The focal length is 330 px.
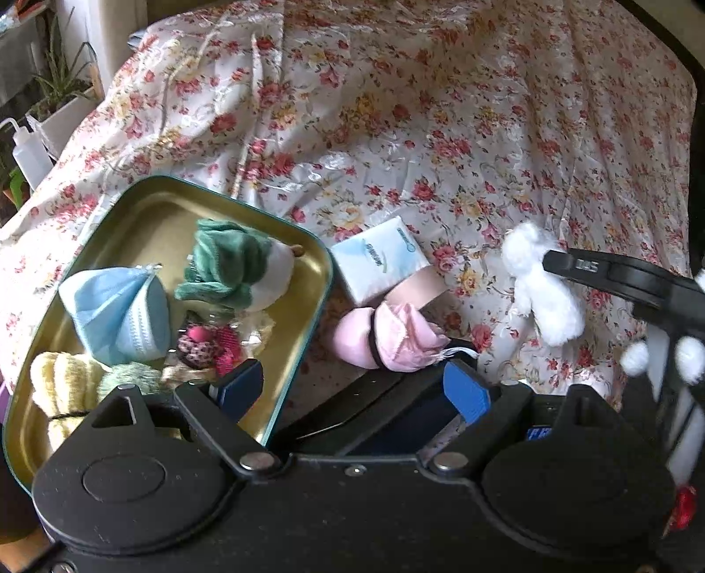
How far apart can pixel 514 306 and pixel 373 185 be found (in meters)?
0.180

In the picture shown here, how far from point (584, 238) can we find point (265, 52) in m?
0.430

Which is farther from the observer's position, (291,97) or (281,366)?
(291,97)

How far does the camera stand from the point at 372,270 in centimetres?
25.3

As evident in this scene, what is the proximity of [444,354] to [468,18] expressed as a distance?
0.550 meters

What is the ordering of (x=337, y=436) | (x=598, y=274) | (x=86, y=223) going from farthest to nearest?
(x=86, y=223), (x=337, y=436), (x=598, y=274)

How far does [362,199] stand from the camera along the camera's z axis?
0.990 feet

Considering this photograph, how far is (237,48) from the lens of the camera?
9.75 inches

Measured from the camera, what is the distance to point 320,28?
296 mm

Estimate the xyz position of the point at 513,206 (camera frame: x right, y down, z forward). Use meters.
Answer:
(0.179, -0.092, 0.334)

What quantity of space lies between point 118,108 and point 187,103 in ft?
0.286

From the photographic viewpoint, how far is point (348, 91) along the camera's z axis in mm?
291

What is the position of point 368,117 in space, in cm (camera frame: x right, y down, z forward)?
(1.4, -18.6, 32.8)

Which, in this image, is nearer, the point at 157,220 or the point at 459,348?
the point at 459,348

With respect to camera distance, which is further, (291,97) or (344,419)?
(291,97)

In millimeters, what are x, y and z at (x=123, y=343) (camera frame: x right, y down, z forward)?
(-154, 37, 177)

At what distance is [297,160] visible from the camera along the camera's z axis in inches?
11.99

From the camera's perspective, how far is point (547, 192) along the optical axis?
0.362 m

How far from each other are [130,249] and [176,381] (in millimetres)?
140

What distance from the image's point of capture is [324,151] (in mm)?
315

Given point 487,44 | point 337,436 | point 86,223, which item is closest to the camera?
point 337,436

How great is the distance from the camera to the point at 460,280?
293 mm

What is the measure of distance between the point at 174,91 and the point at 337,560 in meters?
0.365
